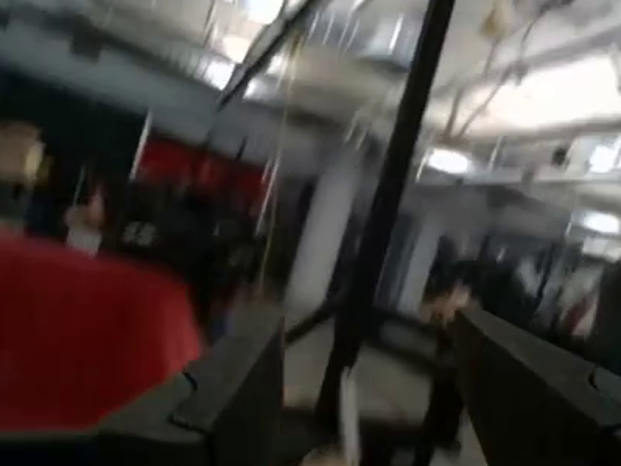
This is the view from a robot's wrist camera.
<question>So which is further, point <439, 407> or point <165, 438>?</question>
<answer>Point <439, 407>, by depth.</answer>
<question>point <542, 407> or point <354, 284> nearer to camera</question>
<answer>Point <542, 407>, I think.</answer>
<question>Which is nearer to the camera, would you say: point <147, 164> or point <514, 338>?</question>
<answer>Point <514, 338> is closer.</answer>
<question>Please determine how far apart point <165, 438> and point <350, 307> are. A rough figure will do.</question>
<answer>Around 78 cm.</answer>
